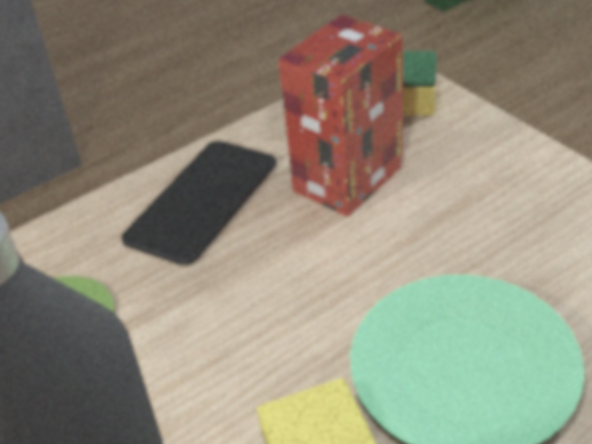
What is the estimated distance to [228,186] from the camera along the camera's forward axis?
79.8 cm

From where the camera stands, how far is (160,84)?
2.46 m

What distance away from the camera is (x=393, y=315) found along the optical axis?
0.66 meters

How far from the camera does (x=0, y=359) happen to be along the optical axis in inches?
12.74

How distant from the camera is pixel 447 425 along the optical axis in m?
0.59

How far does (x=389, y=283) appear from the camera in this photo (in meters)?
0.70

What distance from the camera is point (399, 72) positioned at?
28.97 inches

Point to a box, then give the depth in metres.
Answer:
(343, 112), 0.689 metres

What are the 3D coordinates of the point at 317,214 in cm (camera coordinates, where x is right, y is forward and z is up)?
(2.0, 77.3, 0.7)

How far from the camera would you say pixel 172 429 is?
0.62m

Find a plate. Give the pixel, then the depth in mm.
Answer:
[467, 367], 630 mm

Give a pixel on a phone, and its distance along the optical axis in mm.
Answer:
(198,202), 784 mm

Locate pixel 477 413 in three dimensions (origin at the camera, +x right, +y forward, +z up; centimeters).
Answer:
(12.6, 60.1, -13.3)
